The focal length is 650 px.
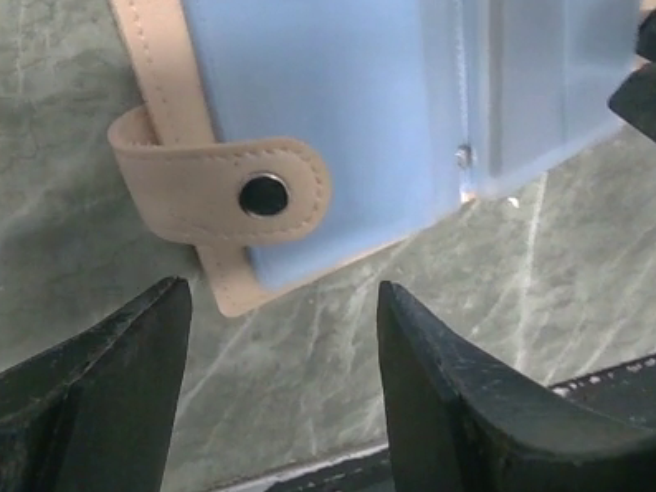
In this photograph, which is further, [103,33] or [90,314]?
[90,314]

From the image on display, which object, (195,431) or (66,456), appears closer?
(66,456)

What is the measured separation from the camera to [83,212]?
5.51 inches

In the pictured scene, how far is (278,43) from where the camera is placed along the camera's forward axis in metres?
0.136

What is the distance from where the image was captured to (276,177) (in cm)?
11.1

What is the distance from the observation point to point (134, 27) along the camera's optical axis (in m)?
0.124

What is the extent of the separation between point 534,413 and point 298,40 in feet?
0.313

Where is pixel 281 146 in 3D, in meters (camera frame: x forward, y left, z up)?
(0.110, 0.008, 0.017)

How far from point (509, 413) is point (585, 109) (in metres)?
0.146

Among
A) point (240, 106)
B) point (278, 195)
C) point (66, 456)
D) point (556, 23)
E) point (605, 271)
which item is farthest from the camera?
point (605, 271)

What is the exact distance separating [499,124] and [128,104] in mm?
100

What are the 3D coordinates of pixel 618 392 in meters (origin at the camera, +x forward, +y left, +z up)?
(0.308, -0.136, -0.068)

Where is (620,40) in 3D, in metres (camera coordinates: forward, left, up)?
(0.186, -0.084, 0.059)

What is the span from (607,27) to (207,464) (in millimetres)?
172

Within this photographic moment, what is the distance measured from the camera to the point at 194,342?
0.172m

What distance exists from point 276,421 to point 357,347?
34 millimetres

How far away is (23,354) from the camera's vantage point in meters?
0.150

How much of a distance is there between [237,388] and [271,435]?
0.026m

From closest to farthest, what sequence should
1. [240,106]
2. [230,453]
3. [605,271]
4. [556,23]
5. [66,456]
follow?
1. [66,456]
2. [240,106]
3. [556,23]
4. [230,453]
5. [605,271]

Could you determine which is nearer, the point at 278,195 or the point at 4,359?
the point at 278,195

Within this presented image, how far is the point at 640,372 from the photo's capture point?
311 mm

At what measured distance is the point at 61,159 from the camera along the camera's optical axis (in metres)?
0.132

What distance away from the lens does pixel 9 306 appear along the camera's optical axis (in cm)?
14.2
